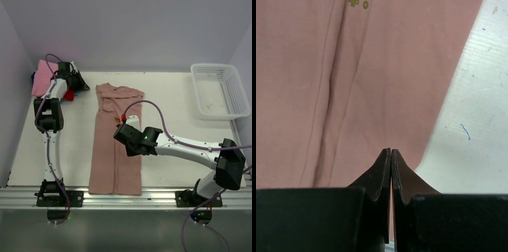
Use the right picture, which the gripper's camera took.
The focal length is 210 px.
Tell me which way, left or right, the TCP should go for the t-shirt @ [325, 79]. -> left
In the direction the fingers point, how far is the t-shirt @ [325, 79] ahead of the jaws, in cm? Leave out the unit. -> 11.2
